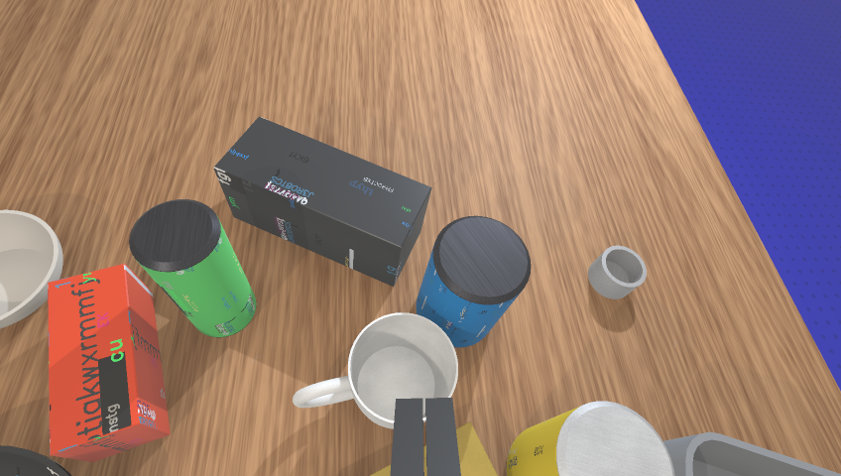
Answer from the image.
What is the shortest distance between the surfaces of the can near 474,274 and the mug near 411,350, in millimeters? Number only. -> 10
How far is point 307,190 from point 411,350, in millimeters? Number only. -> 164
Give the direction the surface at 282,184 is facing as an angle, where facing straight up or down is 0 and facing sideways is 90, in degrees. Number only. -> 0
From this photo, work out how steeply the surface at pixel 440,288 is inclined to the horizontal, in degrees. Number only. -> 89
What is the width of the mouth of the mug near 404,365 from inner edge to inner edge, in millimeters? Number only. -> 77
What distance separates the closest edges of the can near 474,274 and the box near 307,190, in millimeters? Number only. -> 24
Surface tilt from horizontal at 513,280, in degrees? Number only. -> 0
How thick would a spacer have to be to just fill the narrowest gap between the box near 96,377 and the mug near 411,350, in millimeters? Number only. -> 94
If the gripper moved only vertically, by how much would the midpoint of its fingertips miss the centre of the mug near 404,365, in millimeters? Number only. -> 71
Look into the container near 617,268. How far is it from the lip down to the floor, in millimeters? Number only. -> 26
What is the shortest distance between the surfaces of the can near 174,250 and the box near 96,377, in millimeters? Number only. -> 28
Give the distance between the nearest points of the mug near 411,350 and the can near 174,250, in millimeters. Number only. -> 81
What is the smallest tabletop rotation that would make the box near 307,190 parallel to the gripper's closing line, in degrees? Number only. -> 23
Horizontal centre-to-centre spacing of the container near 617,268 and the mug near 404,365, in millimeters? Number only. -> 245
